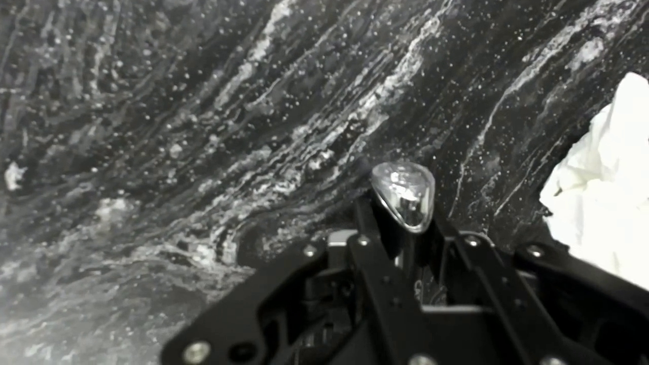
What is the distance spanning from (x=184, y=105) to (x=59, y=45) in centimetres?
4.9

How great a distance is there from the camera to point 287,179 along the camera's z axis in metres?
0.177

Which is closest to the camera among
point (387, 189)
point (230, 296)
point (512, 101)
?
point (230, 296)

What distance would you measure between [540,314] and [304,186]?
115 millimetres

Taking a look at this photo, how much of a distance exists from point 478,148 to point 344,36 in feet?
0.307

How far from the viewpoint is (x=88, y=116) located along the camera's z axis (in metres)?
0.152

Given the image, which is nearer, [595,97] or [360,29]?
[360,29]

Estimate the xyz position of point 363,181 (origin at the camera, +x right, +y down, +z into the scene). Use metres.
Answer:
(0.018, -0.001, 0.187)

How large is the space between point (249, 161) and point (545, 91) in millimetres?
159

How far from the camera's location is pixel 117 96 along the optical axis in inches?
5.97

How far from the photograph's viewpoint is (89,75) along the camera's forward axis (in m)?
0.148

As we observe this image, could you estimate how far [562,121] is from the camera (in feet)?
0.673

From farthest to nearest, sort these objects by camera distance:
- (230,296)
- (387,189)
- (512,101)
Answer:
(512,101) > (387,189) > (230,296)

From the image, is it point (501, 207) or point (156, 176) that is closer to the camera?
point (156, 176)

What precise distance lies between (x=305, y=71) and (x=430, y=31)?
0.062 meters

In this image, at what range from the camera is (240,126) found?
0.165 metres

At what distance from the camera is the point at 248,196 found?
0.175 metres

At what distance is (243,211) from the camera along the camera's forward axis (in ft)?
0.581

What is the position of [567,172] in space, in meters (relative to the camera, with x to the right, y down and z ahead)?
(0.131, -0.006, 0.204)

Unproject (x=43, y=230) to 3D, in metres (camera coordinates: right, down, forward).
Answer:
(-0.124, 0.021, 0.163)

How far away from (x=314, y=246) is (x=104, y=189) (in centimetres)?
10.3

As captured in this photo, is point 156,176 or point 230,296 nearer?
point 230,296

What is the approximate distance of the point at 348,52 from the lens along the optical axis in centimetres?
16.7
